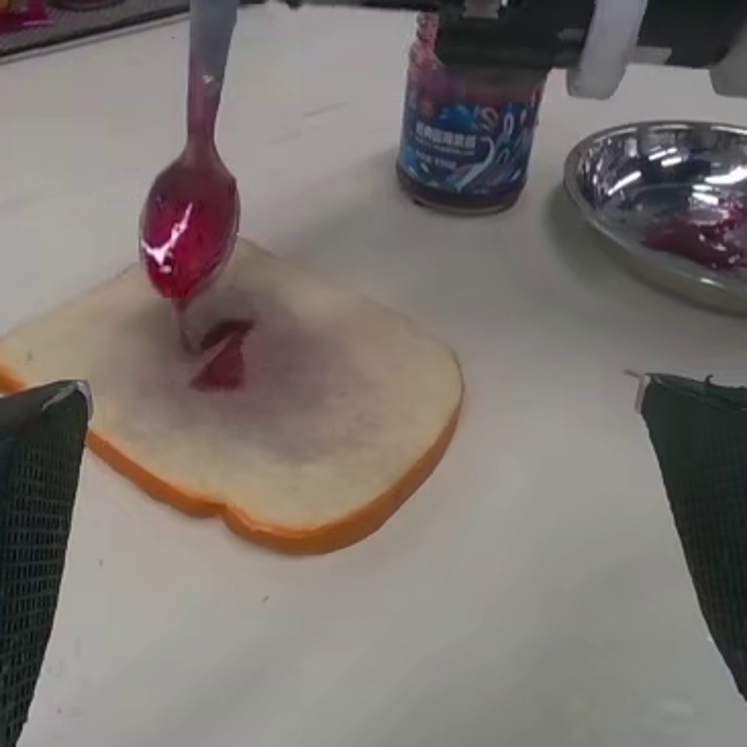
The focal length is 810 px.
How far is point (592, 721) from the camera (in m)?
0.178
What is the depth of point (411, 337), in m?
0.269
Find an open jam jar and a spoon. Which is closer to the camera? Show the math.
Open jam jar: pixel (472, 127), depth ≈ 32.7 cm
Spoon: pixel (196, 150), depth ≈ 22.3 cm
Comparison: 22.3 < 32.7
Answer: spoon
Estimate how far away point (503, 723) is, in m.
0.178
